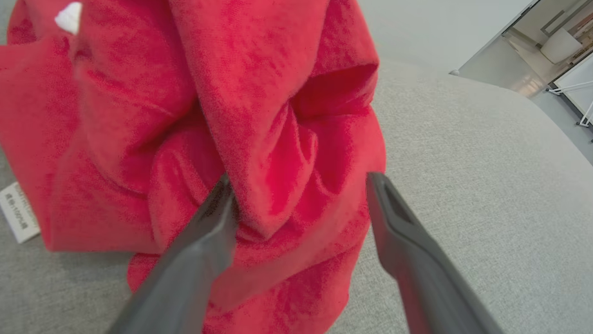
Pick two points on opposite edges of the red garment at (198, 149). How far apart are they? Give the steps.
True size: about 13.2 cm
Edges: (46, 243), (372, 43)
Size in pixels = sqrt((372 - 46)^2 + (243 - 43)^2) = 382 px
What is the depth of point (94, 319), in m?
0.13
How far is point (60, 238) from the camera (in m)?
0.10
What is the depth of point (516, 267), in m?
0.28
